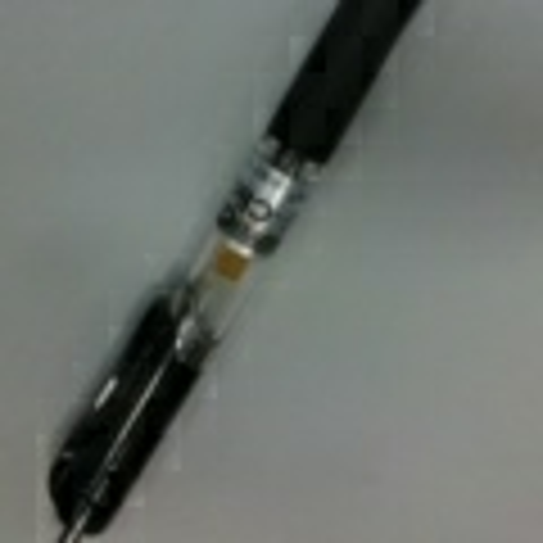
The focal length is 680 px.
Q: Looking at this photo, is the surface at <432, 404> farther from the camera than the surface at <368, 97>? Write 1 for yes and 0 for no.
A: 1
